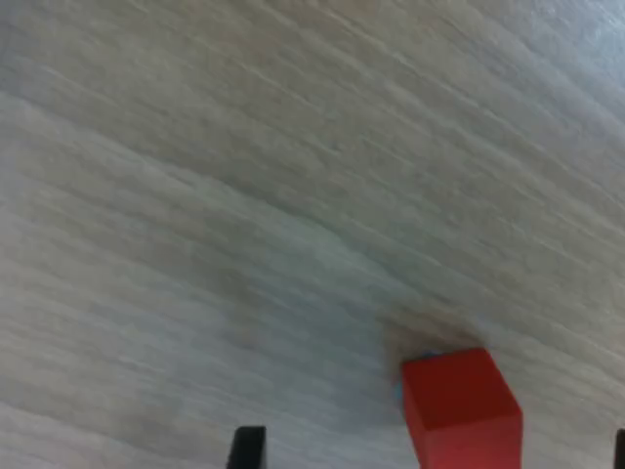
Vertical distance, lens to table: 0.13 metres.
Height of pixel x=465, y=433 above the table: 0.03 metres.
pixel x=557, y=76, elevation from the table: 0.00 metres.
